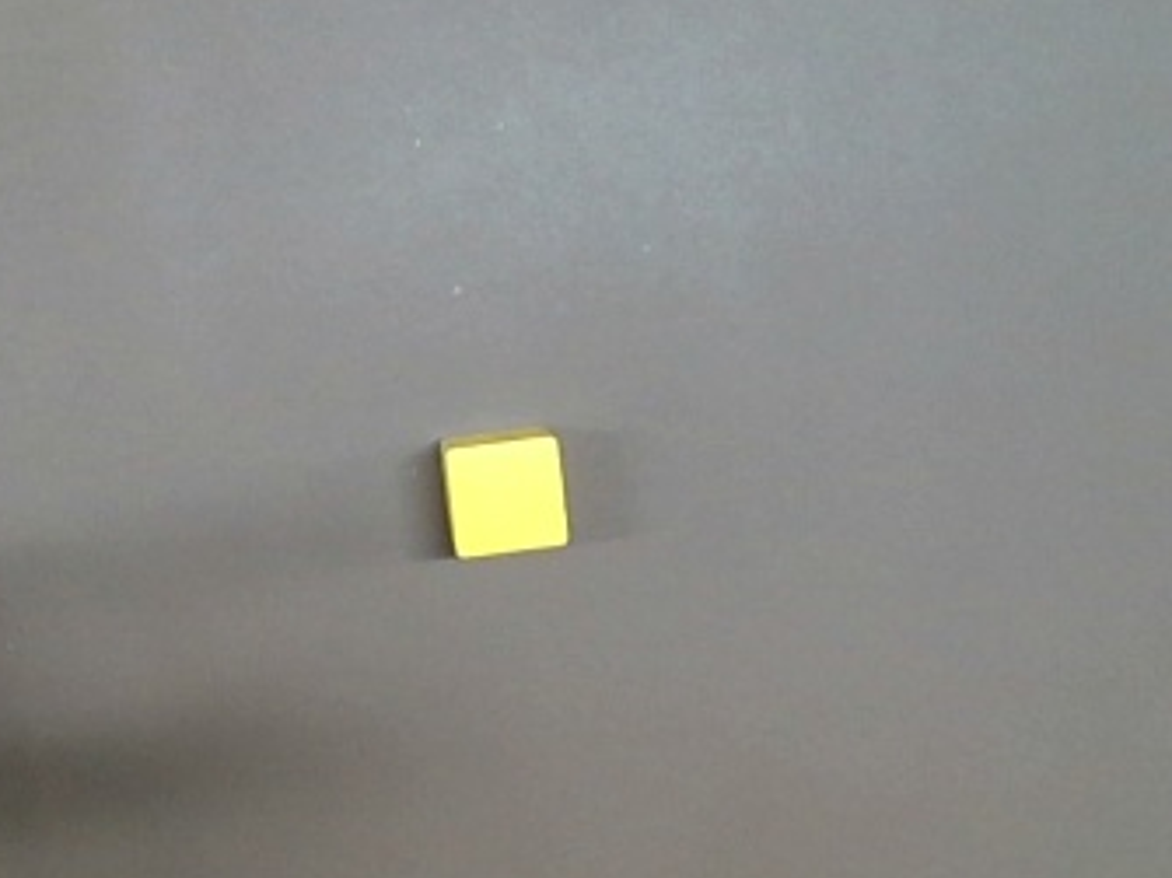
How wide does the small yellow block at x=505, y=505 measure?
The small yellow block at x=505, y=505 is roughly 50 millimetres across.
